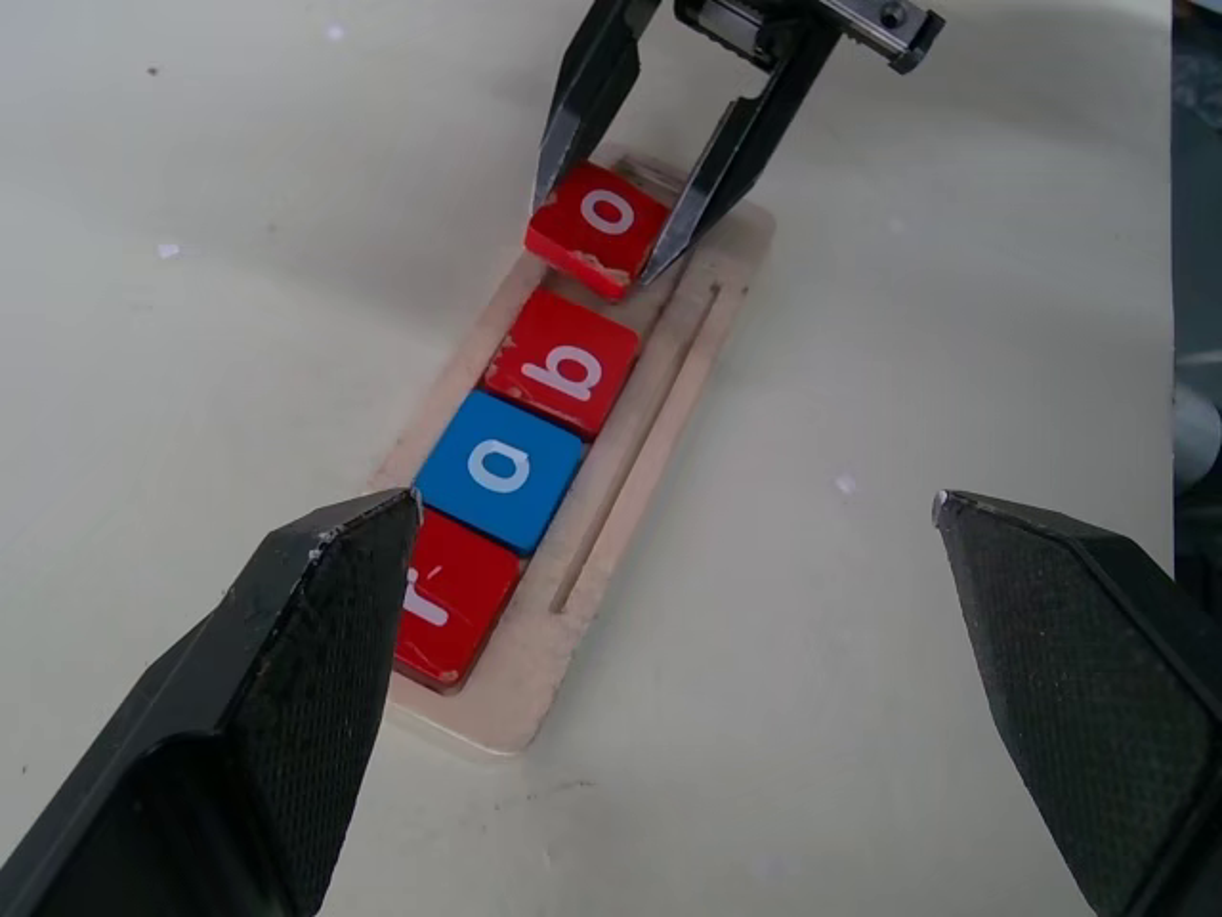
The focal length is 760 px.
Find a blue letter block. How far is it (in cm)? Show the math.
Position in the image: (499, 472)
Opposite edges: (441, 439), (560, 501)
Apparent size = √((560 - 441)² + (501 - 439)²) = 134 px
Physical size ≈ 3.2 cm
Depth = focal length · physical size / apparent size = 760 · 3.2 / 134 = 18.1 cm
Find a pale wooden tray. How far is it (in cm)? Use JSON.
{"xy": [684, 310], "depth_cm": 20.9}
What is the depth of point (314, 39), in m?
0.23
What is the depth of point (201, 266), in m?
0.19
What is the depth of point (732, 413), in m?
0.20
